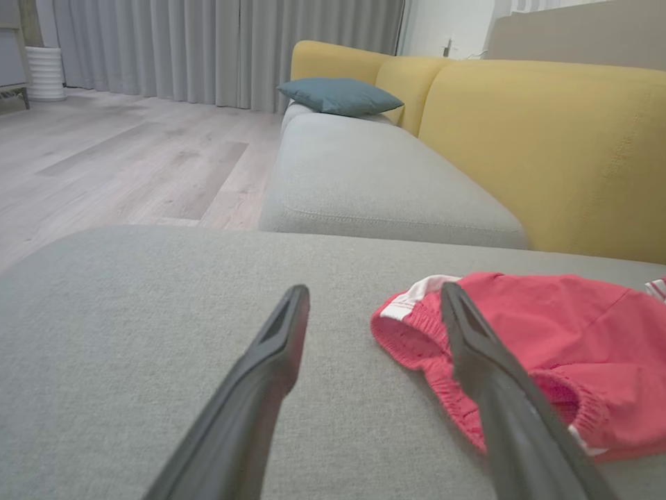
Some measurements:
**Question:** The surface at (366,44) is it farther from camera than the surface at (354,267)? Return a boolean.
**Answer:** true

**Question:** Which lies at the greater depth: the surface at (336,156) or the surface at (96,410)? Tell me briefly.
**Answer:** The surface at (336,156) is the farther one.

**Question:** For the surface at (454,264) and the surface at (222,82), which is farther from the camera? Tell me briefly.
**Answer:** The surface at (222,82) is further away.

